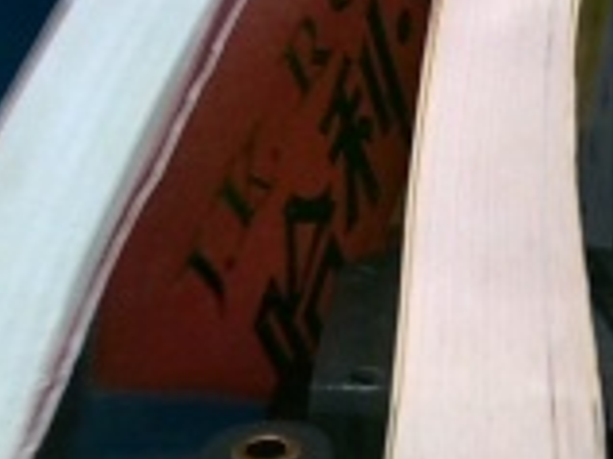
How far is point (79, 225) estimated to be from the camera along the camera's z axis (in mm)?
76

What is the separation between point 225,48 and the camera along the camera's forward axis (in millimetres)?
87

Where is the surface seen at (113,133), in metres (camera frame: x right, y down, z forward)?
(-0.017, -0.009, 0.081)

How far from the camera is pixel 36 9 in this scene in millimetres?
132

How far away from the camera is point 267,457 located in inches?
2.76

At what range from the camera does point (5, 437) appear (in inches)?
2.68

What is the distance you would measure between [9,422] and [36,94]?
1.31 inches

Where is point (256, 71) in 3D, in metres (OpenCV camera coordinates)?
(-0.005, -0.017, 0.092)

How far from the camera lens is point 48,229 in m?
0.08

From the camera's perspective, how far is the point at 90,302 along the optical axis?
7.3 cm

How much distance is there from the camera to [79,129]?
0.269ft
